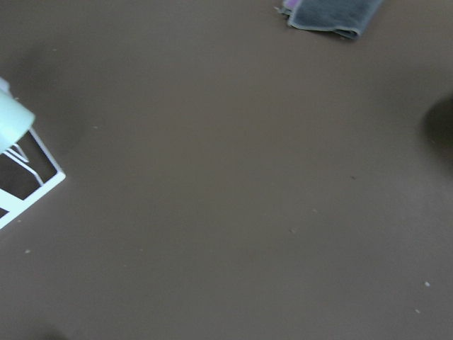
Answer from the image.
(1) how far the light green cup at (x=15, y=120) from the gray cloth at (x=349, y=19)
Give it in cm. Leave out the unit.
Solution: 44.7
